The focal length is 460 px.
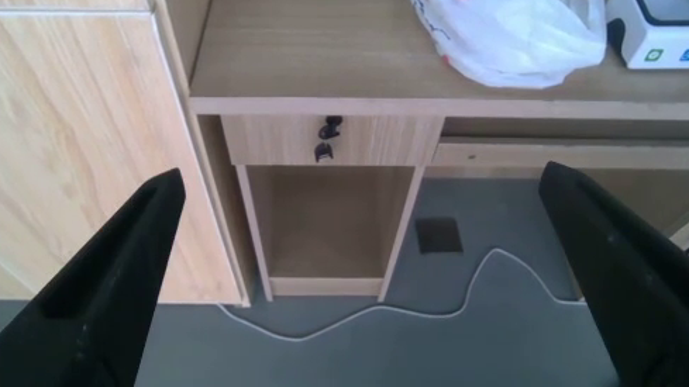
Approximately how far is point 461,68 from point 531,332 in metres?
0.796

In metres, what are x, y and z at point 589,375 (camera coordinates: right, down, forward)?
(0.563, 0.419, 1.100)

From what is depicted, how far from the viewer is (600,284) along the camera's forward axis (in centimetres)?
10.7

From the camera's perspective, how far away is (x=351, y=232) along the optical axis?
109.9 centimetres

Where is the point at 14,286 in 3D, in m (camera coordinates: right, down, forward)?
(-0.684, 0.193, 0.923)

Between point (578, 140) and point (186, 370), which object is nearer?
point (578, 140)

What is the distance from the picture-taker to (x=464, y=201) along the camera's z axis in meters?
1.328

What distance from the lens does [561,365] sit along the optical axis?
3.617 ft

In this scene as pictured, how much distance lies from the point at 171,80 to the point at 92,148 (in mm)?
176

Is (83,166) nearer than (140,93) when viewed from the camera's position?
No

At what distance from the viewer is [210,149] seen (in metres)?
0.661

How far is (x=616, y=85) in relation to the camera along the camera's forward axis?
612mm

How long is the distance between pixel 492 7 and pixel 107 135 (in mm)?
500

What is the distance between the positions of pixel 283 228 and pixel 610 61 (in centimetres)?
71.7

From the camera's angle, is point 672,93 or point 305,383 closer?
point 672,93

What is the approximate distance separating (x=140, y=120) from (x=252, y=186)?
233mm

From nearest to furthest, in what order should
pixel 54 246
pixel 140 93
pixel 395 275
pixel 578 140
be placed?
1. pixel 140 93
2. pixel 578 140
3. pixel 54 246
4. pixel 395 275

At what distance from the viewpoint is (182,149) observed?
62.3 cm

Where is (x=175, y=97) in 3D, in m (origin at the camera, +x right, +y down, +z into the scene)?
(-0.203, -0.114, 0.551)

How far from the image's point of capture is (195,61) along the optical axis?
1.938 ft

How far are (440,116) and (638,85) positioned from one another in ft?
0.845

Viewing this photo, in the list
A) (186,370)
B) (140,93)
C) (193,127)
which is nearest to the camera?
(140,93)

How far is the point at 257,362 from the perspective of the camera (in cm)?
103.5
